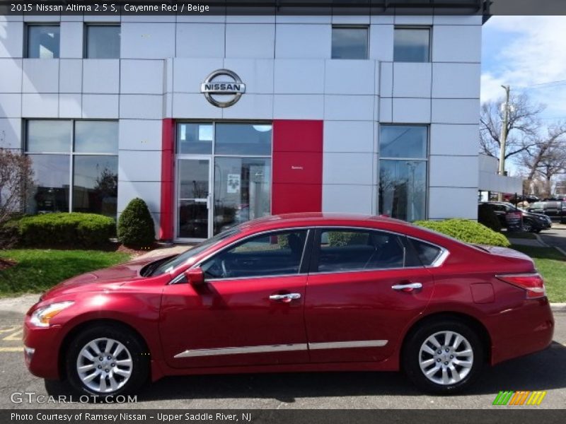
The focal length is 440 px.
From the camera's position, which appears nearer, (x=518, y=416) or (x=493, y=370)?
(x=518, y=416)

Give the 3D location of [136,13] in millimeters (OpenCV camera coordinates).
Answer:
(-3998, -5424, 12094)

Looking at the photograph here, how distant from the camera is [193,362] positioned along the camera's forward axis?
12.0 ft

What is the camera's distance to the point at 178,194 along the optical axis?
12141 mm

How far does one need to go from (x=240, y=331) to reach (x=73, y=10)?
1209 centimetres

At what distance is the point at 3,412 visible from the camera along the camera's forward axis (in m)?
3.52

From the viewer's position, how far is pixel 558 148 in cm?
6022

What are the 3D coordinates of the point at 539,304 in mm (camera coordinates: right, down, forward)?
(2232, 804, 3865)

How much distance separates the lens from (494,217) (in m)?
14.0

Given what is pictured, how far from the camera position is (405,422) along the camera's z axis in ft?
11.0

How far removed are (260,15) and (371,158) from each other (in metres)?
4.86

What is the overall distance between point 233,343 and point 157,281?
83cm

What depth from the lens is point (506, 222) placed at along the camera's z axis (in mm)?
21328

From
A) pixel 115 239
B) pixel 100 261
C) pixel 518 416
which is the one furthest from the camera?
pixel 115 239

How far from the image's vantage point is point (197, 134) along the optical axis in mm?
12086

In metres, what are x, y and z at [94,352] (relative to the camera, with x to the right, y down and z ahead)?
(-1.55, 1.16, 3.66)

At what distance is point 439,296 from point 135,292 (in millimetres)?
2531

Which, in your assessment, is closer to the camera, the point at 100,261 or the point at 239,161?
the point at 100,261

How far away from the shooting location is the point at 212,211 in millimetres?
12031

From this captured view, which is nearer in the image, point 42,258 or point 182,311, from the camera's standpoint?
point 182,311

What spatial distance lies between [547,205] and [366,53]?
29.0m

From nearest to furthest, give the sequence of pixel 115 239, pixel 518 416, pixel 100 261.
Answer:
pixel 518 416, pixel 100 261, pixel 115 239

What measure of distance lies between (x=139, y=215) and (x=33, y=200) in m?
3.66
